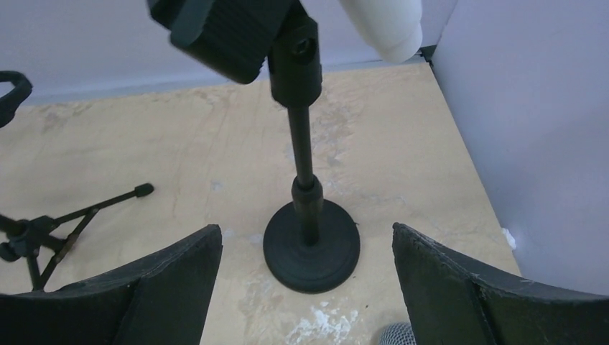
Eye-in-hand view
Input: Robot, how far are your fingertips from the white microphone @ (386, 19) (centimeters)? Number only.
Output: 10.1
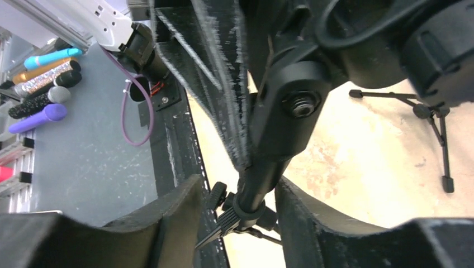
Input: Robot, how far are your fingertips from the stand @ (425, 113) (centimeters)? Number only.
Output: 30.5
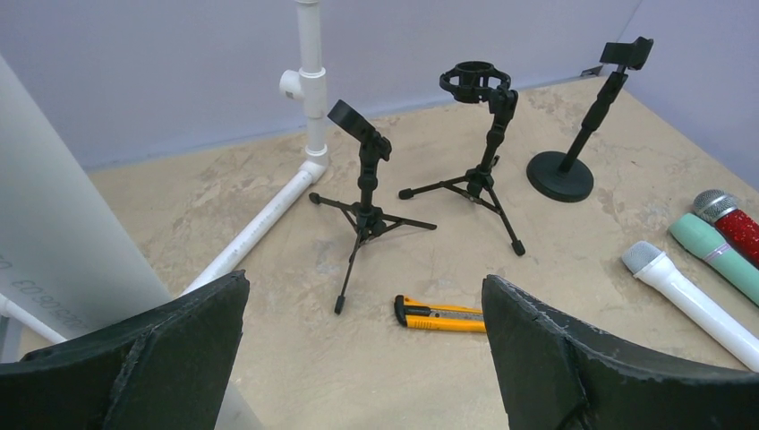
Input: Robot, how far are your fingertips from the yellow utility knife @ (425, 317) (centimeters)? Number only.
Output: 33.3
